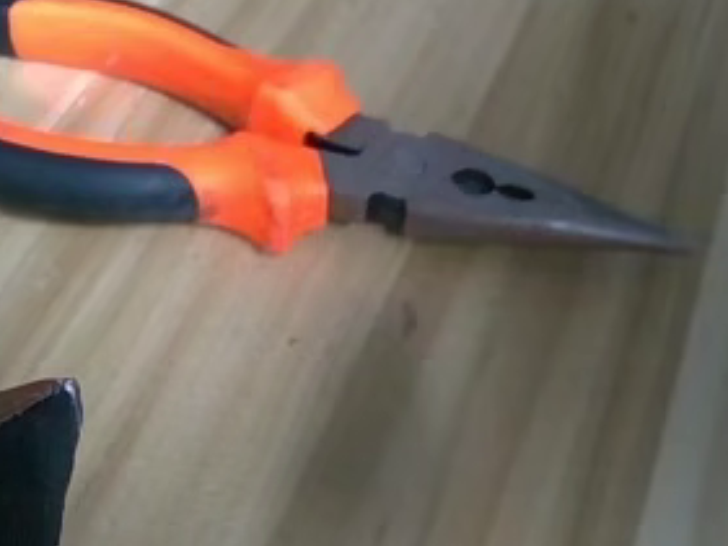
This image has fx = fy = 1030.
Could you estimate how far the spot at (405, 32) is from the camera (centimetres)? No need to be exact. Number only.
24
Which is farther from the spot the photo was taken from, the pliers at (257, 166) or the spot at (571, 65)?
spot at (571, 65)
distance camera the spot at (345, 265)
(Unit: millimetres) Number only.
200
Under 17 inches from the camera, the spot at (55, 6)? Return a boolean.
True
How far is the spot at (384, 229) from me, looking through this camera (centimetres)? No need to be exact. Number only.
21
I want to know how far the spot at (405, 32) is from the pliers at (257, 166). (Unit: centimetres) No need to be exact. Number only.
7
